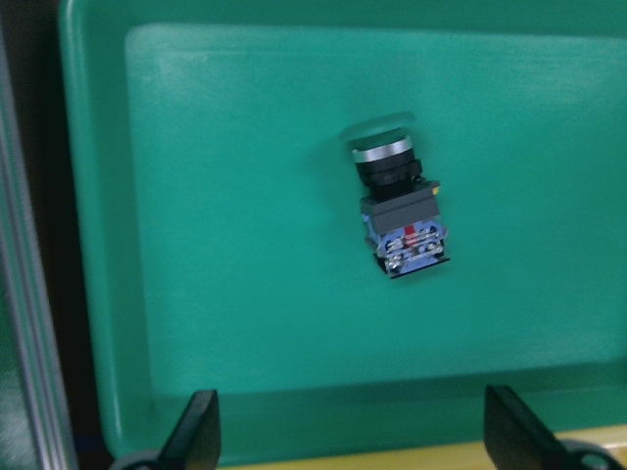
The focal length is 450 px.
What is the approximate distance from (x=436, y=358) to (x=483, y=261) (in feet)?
0.207

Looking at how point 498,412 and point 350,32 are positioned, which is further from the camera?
point 350,32

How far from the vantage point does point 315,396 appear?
0.854ft

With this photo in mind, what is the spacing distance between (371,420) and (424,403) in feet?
0.111

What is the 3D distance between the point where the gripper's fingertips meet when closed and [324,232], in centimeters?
10.6

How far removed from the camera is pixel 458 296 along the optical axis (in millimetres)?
261

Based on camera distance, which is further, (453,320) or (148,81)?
(453,320)

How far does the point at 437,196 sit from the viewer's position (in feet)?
0.824

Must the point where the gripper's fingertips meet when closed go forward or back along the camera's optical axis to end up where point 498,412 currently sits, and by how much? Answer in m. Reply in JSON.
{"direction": "back", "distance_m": 0.024}

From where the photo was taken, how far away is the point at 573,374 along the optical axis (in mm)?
277

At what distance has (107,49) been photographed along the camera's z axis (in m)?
0.210

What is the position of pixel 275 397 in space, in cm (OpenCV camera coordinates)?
(-2.5, 9.4, 25.8)

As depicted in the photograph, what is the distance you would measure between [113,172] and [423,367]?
0.200 metres

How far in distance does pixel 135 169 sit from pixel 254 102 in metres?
0.069

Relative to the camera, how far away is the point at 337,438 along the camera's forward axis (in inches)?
9.80

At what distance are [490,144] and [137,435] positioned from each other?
0.801 ft

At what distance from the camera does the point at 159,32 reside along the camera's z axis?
218 mm

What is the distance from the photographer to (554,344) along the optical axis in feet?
0.896

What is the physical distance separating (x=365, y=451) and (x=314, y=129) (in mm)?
175

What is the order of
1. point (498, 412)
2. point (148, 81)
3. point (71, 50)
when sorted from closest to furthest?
point (498, 412)
point (71, 50)
point (148, 81)

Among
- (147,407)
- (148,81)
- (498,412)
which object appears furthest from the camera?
(147,407)

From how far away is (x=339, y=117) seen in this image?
23.7 centimetres

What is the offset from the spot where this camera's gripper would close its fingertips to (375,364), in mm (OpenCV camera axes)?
(22, 17, 103)

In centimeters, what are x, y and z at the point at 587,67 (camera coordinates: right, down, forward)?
(14.6, -9.0, 24.6)

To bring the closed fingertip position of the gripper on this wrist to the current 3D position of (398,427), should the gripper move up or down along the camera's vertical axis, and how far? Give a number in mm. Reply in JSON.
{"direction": "down", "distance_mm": 50}

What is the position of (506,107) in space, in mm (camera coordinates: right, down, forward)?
(101, -68, 245)

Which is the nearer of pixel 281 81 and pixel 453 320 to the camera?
pixel 281 81
